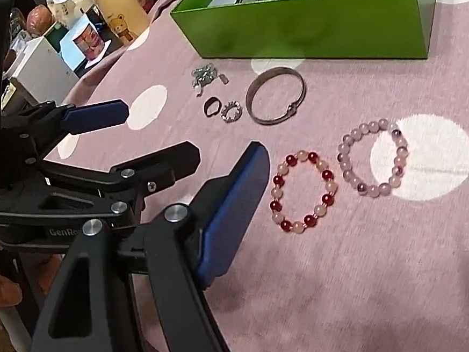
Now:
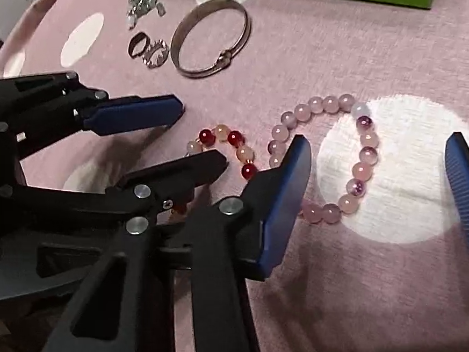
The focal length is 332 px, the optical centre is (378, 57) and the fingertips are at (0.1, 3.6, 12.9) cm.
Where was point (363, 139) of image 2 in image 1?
[397, 143]
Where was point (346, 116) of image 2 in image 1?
[384, 132]
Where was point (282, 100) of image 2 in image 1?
[340, 129]
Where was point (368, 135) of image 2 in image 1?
[400, 139]
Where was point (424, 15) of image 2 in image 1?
[424, 63]
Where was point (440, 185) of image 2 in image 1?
[449, 162]
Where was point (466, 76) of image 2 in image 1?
[455, 97]
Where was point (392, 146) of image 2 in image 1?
[415, 145]
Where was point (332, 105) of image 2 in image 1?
[374, 126]
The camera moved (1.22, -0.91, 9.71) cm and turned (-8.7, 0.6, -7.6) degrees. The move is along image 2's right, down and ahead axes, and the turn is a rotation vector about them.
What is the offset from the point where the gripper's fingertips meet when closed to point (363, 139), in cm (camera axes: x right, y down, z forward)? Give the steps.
Same point in image 1: (397, 143)
Lens distortion: small
Corrected for the turn = (397, 143) rotated by (8.7, -0.6, 7.6) degrees = (385, 92)
Shift in y = 92 − 139 = -47 px
Pixels from centre = 92 − 57 = 35 px
Depth = (focal length × move down − pixels from centre × move ahead) / shift = (332 × (-0.91) − 35 × 9.71) / (-47) = (-302.12 − 339.85) / (-47) = -641.97 / (-47) = 13.7 cm
Right of the camera = (x − centre x) × depth / focal length = (363 − 378) × 13.7 / 332 = -0.6 cm
Down from the camera = (y − centre y) × depth / focal length = (139 − 57) × 13.7 / 332 = 3.4 cm
From the fingertips = (right, down, depth) − fingertips = (-0.6, 3.4, 13.7) − (0.1, 3.6, 12.9) = (-0.7, -0.2, 0.8) cm
Between the fingers? maybe
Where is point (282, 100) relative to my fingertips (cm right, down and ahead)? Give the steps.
Same point in image 1: (340, 129)
Lens distortion: small
Corrected for the turn = (340, 129) rotated by (8.7, -0.6, 7.6) degrees = (332, 72)
Shift in x = 332 − 282 = 50 px
Pixels from centre = 332 − 378 = -46 px
Depth = (focal length × move right − pixels from centre × move ahead) / shift = (332 × 1.22 − (-46) × 9.71) / 50 = (405.04 − (-446.66)) / 50 = 851.7 / 50 = 17.0 cm
Right of the camera ≈ -5.1 cm
Down from the camera ≈ 2.3 cm
From the fingertips = (right, down, depth) − fingertips = (-5.1, 2.3, 17.0) − (0.1, 3.6, 12.9) = (-5.2, -1.3, 4.1) cm
Between the fingers? no
